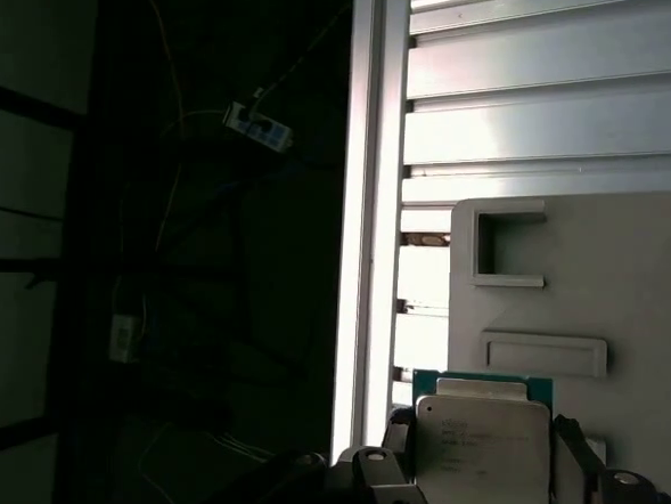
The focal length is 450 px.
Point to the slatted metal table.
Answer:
(547, 95)

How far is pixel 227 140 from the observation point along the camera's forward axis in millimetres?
1315

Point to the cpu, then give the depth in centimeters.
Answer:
(483, 455), 13.9 centimeters

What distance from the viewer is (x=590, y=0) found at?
22.6 centimetres

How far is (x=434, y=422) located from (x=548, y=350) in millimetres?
101

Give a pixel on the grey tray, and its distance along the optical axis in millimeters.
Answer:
(627, 289), 207 millimeters

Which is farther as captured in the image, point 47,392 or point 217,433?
point 47,392

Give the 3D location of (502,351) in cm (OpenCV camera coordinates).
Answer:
(8.4, 5.0, 22.3)

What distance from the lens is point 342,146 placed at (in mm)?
1150

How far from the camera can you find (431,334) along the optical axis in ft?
0.830

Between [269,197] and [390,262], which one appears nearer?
[390,262]

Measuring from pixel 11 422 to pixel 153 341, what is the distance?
47.2 centimetres

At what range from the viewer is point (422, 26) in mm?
265

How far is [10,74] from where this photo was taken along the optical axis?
4.192ft

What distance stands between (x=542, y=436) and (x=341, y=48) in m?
1.187

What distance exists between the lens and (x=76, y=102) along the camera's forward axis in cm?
146.6

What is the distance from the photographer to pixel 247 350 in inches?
48.37

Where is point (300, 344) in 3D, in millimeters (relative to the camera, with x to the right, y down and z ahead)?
(-91, 239, 1159)

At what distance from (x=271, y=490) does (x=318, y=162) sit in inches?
43.85

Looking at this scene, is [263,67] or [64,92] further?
[64,92]
